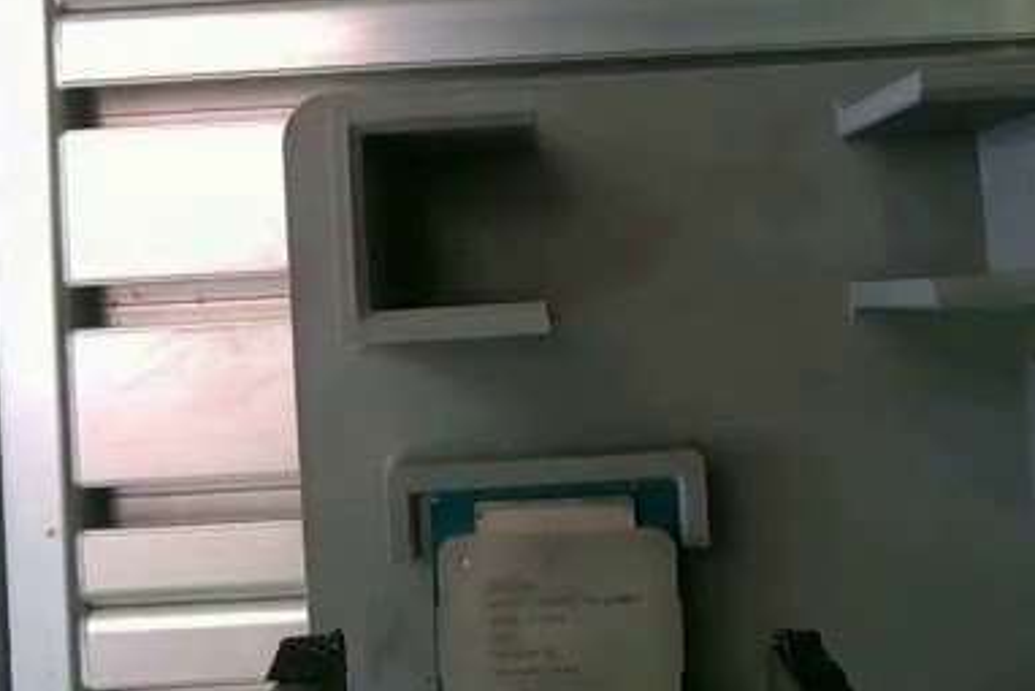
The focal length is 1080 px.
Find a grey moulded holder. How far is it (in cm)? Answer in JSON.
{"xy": [998, 163], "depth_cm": 20.1}
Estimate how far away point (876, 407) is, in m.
0.206
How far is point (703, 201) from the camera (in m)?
0.208
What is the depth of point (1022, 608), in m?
0.205
